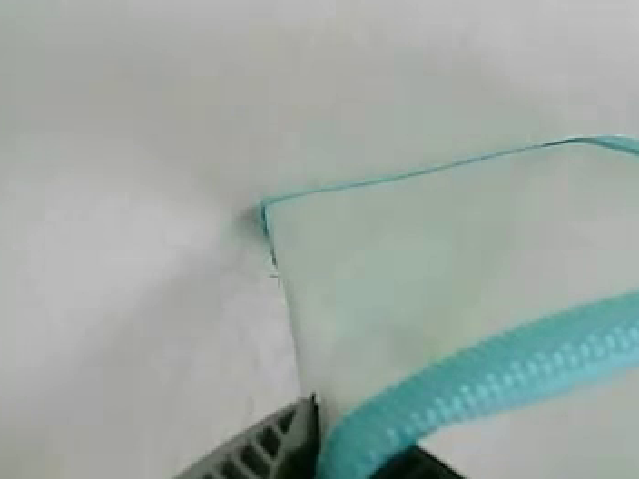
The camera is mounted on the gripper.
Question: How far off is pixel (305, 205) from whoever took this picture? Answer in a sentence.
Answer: From the lens, pixel (305, 205) is about 28.3 cm away.

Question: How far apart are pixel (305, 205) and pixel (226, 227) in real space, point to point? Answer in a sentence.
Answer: The distance separating pixel (305, 205) and pixel (226, 227) is roughly 3.1 cm.

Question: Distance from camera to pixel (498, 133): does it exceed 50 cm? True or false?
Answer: False.

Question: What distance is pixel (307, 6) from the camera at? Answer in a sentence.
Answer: In camera coordinates, pixel (307, 6) has a depth of 30.2 cm.

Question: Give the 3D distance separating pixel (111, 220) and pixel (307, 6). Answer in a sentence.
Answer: The distance separating pixel (111, 220) and pixel (307, 6) is roughly 10.5 cm.

